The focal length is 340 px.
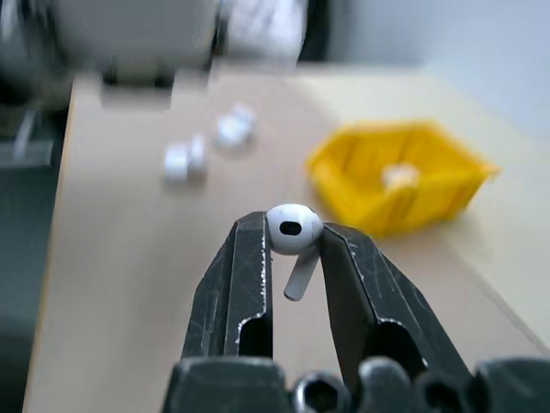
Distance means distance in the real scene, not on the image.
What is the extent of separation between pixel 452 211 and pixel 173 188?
31.3cm

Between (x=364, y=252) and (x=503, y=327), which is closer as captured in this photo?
(x=364, y=252)

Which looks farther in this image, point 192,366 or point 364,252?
point 364,252

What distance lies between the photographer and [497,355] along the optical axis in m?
0.28

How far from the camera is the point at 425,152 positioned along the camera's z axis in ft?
1.41

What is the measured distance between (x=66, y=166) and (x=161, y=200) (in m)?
0.13

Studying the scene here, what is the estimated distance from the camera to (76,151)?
407 millimetres

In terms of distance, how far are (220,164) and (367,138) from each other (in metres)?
0.18

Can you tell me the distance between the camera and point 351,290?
0.07m

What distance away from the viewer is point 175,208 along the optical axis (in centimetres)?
35.4

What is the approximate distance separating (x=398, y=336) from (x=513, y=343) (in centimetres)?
30.6

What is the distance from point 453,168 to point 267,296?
404 millimetres

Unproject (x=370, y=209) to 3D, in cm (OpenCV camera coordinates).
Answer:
(9.3, 0.3, 31.8)

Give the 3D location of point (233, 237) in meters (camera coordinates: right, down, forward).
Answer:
(-0.009, 0.008, 0.080)

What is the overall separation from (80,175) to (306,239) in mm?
360

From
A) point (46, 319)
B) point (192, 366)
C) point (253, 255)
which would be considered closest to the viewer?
point (192, 366)

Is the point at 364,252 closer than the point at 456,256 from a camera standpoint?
Yes

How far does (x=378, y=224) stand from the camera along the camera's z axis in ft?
1.11

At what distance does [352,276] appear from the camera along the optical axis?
6.8 centimetres

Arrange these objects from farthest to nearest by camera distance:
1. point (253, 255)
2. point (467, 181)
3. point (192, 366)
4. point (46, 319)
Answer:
point (467, 181)
point (46, 319)
point (253, 255)
point (192, 366)

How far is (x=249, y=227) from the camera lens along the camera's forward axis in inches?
3.25

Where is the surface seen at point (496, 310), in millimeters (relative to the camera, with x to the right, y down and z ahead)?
(207, 96, 311)

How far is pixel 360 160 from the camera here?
0.42 metres
